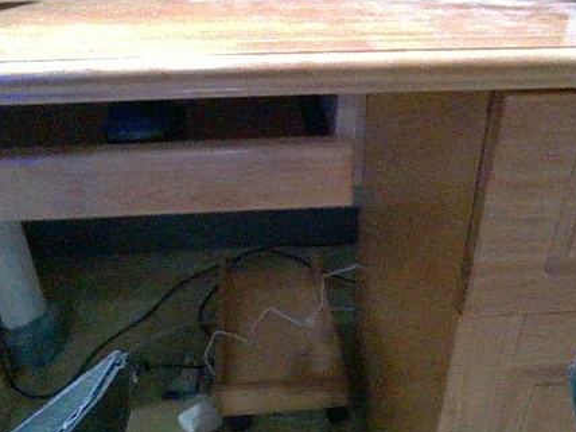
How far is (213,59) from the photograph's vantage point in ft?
1.090

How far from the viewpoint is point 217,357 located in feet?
3.495

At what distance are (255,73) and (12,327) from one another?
100.5 cm

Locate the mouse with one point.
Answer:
[141, 121]

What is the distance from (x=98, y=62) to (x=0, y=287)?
0.893 metres

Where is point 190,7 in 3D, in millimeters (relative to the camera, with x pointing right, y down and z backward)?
(-97, -208, -553)

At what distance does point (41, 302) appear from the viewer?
114.5 centimetres

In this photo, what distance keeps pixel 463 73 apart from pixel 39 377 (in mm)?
1161

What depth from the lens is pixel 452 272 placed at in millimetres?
474

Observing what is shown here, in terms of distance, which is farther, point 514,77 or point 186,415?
point 186,415

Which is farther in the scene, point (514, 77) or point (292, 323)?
point (292, 323)

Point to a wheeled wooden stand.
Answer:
(276, 342)

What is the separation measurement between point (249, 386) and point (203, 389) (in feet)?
0.626

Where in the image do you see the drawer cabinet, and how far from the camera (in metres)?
(571,261), 0.430 metres

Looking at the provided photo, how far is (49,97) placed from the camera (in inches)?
12.88

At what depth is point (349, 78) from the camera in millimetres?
333

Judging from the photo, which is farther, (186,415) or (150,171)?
(186,415)

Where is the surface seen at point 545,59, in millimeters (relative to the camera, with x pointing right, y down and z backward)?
(162, -98, -337)

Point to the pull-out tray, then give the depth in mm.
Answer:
(115,181), 365 mm

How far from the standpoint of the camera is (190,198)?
0.370m

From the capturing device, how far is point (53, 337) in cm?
118.0
